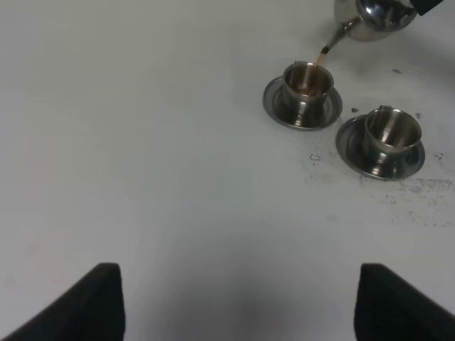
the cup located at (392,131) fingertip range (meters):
0.39
